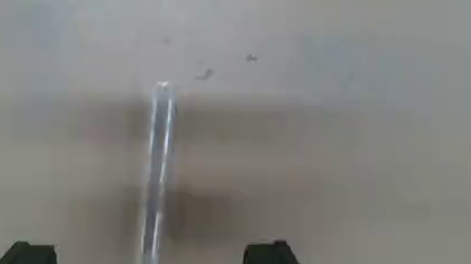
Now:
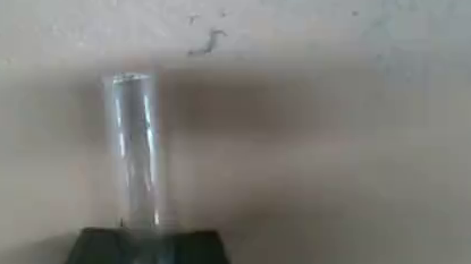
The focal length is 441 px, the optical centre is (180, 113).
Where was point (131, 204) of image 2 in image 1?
[150, 147]
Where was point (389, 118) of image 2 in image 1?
[283, 129]
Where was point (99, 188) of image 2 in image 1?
[136, 136]
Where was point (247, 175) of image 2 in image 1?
[211, 143]
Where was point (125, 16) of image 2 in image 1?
[168, 55]
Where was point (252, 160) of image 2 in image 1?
[214, 136]
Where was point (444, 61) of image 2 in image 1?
[313, 107]
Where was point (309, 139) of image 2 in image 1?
[243, 132]
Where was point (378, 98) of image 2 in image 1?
[280, 118]
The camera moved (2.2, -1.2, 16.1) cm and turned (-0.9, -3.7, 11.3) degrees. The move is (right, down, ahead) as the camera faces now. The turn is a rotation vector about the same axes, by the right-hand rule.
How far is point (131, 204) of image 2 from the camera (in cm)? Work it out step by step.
Match in image 1: (150, 147)
Lens distortion: small
Without the rotation = (150, 147) rotated by (0.9, 3.7, -11.3) degrees = (185, 142)
Shift in y = 142 - 204 = -62 px
Pixels from centre = 142 - 113 = 29 px
Depth = (focal length * move down - pixels from centre * move ahead) / shift = (441 * (-1.2) - 29 * 16.1) / (-62) = (-529.2 - 466.9) / (-62) = -996.1 / (-62) = 16.1 cm
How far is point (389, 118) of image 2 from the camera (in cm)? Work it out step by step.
Match in image 1: (283, 129)
Lens distortion: small
Without the rotation = (283, 129) rotated by (0.9, 3.7, -11.3) degrees = (314, 99)
Shift in x = 314 - 389 = -75 px
Pixels from centre = 314 - 180 = 134 px
Depth = (focal length * move right - pixels from centre * move ahead) / shift = (441 * 2.2 - 134 * 16.1) / (-75) = (970.2 - 2157.4) / (-75) = -1187.2 / (-75) = 15.8 cm
